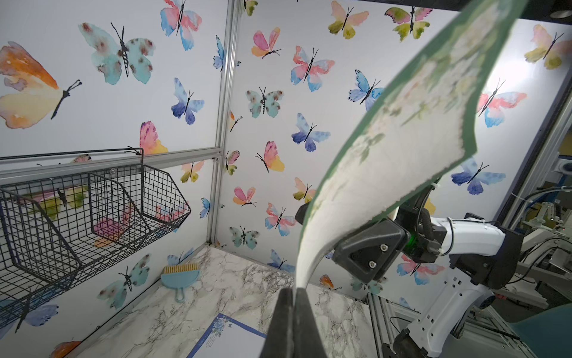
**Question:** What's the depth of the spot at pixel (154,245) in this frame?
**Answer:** Around 64.1 centimetres.

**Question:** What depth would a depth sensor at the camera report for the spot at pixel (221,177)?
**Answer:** Depth: 87.3 centimetres.

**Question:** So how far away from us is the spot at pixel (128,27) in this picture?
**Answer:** That's 41.6 centimetres.

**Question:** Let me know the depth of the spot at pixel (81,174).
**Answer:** It's about 38.1 centimetres away.

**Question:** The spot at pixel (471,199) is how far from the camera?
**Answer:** About 66.9 centimetres from the camera.

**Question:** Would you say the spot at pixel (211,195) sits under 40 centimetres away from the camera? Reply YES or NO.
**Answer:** NO

